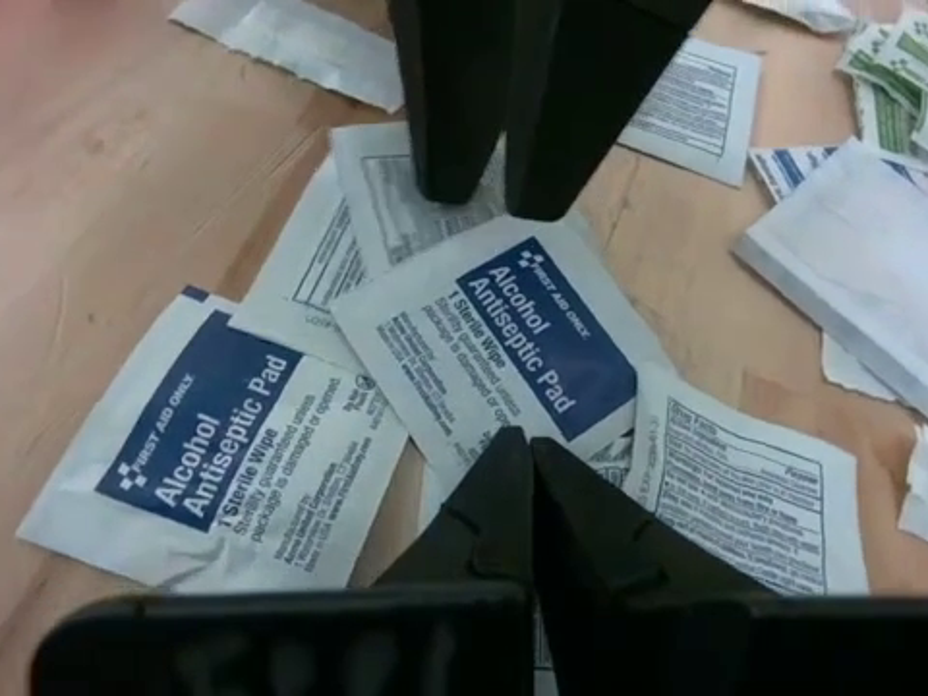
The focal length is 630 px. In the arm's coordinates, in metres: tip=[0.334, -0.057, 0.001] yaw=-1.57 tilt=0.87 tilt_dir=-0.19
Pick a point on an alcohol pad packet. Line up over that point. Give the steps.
Alcohol pad packet: pixel (215, 486)
Spot straight below the gripper: (525, 473)
Gap right in the image ≈ -0.053 m
Gap up in the image ≈ -0.006 m
Image right, in the arm's axes = (cos(yaw), sin(yaw)) = (cos(-1.57), sin(-1.57)) = (0.001, -1.000)
Image up, in the arm's axes = (-sin(yaw), cos(yaw)) = (1.000, 0.001)
Move = gap right × image right + gap up × image up = -0.053 × (0.001, -1.000) + (-0.006) × (1.000, 0.001) = (-0.006, 0.053) m
New position = tip + move = (0.334, -0.057) + (-0.006, 0.053) = (0.328, -0.004) m
Length of the move = √((-0.006)² + 0.053²) = 0.053 m
Lined up to begin with (within 0.02 m)? 0.053 ≥ 0.02, so no
